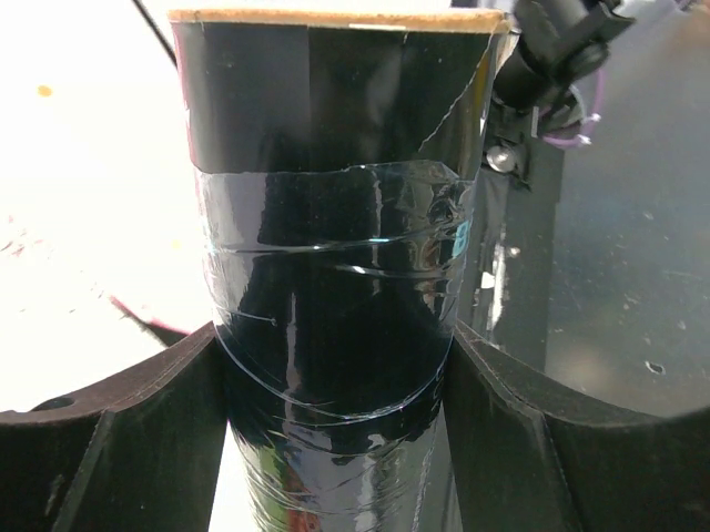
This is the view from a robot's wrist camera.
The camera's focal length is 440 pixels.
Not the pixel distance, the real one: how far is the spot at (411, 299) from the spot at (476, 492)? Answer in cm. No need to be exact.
About 5 cm
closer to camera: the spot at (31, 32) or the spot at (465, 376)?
The spot at (465, 376)
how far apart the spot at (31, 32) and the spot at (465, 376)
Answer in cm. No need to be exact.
About 39 cm
